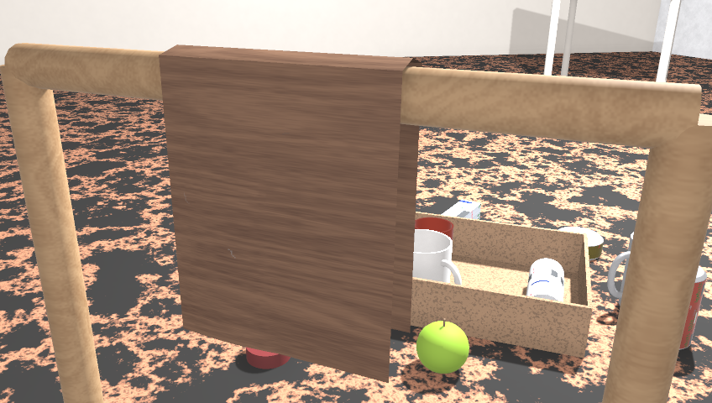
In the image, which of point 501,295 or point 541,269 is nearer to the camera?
point 501,295

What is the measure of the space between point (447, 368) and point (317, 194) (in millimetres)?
490

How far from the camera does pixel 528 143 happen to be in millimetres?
1856

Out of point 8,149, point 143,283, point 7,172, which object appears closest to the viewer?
point 143,283

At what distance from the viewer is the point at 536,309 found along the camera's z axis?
0.781m

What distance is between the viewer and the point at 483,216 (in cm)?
126.3

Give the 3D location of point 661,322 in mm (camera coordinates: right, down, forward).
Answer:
(133, 53, 256)

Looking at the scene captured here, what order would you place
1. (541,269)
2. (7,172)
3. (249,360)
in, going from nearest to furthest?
(249,360)
(541,269)
(7,172)

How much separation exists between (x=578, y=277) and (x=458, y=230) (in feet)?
0.701

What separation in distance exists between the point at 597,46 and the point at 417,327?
434.6 cm

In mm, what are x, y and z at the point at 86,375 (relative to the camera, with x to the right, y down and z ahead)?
(-201, 130, 438)

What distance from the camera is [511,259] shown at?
1.039m

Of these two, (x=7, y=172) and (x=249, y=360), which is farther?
(x=7, y=172)

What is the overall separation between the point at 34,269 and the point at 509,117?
98.3 cm

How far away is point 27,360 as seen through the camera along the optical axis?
0.762 m

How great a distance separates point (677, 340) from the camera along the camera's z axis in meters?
0.261

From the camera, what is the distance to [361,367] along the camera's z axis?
0.319 m

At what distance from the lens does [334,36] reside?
3.948 meters

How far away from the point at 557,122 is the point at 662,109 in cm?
3.9

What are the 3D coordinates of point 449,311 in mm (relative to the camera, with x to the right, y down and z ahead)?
(131, 155, 824)

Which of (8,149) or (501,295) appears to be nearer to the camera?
(501,295)

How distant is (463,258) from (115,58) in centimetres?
82.1

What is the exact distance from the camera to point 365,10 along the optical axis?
3.950 m
